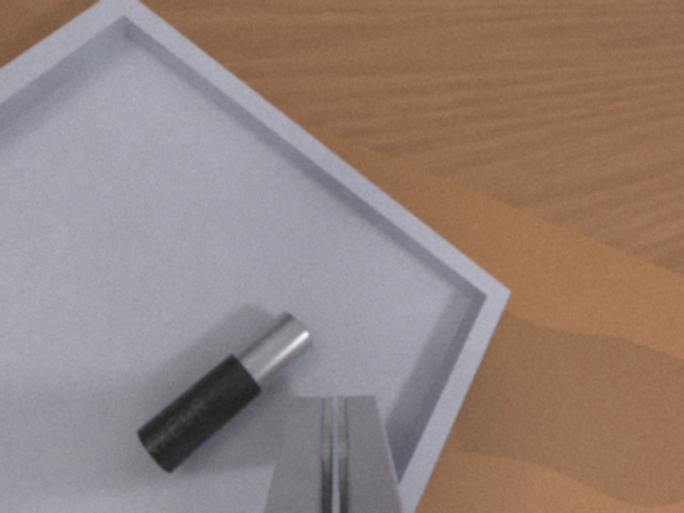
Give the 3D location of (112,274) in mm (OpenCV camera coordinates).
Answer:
(-67, 5, 123)

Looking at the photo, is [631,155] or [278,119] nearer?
[278,119]

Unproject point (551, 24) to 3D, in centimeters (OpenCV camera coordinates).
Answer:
(11.7, -12.9, 23.3)

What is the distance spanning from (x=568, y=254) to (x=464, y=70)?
0.10m

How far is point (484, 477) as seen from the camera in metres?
0.15

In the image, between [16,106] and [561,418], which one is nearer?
[16,106]

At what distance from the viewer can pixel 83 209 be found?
125 mm

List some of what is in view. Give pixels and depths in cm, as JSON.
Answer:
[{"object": "battery", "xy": [223, 392], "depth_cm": 11.1}, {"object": "tray", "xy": [189, 266], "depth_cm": 13.0}]

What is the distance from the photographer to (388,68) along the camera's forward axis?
185 millimetres

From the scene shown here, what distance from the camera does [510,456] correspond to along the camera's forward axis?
0.15 meters

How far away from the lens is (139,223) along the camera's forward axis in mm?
129

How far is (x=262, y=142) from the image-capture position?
150mm

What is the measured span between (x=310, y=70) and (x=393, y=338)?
0.11 meters

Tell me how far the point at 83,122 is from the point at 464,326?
14.5cm

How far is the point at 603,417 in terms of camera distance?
17.0cm

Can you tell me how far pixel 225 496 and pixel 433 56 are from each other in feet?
0.64

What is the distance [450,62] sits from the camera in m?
0.20

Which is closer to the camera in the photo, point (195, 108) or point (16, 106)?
point (16, 106)
